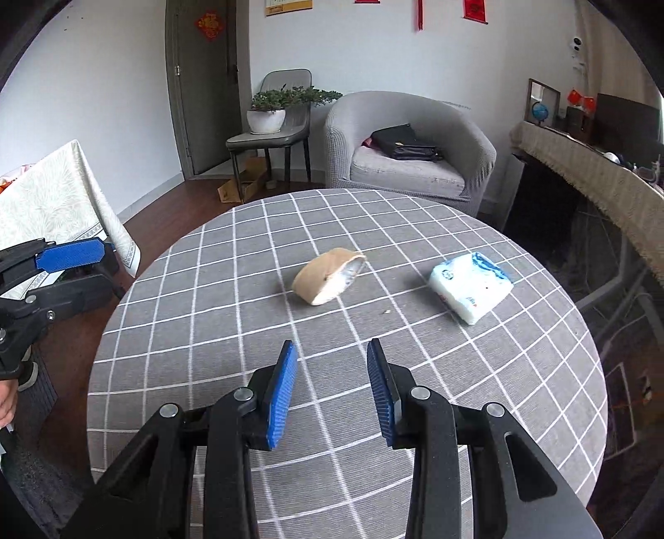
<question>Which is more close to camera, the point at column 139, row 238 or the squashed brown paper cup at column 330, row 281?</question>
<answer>the squashed brown paper cup at column 330, row 281</answer>
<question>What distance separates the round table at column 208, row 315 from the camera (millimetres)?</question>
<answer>187 millimetres</answer>
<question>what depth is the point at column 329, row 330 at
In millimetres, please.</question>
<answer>179 millimetres</answer>
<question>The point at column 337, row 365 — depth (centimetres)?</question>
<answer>15.9 centimetres</answer>
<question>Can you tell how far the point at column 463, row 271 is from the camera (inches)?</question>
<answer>7.8 inches</answer>
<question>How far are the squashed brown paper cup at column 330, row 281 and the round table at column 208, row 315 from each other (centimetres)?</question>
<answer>10.2 centimetres</answer>
